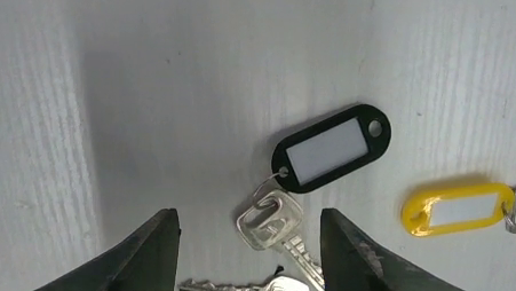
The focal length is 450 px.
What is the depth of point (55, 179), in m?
0.149
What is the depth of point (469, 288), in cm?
20.4
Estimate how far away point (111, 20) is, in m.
0.139
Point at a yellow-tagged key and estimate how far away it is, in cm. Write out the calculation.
Pixel: (444, 211)
Opposite edges: (402, 217), (513, 199)
Apparent size = sqrt((513 - 402)**2 + (217 - 199)**2) = 112 px
Actual size ~ 4.9 cm
Distance from the camera = focal length * actual size / apparent size = 450 * 4.9 / 112 = 19.7 cm
